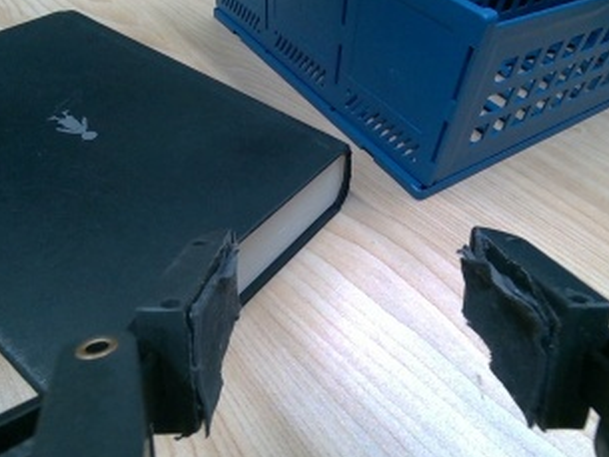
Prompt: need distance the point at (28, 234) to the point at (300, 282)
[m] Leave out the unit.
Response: 0.104

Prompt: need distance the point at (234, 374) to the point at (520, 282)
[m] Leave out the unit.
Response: 0.116

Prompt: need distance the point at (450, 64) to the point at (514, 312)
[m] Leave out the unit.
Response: 0.135

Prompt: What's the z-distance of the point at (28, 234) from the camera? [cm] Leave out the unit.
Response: 15.4

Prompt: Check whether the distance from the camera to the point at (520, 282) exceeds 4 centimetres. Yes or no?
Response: yes

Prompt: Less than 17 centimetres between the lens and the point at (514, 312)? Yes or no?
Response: yes

